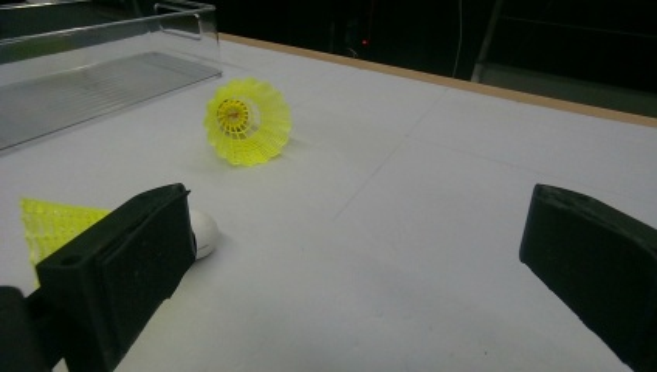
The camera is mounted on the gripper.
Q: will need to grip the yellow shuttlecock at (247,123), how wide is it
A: 0.063 m.
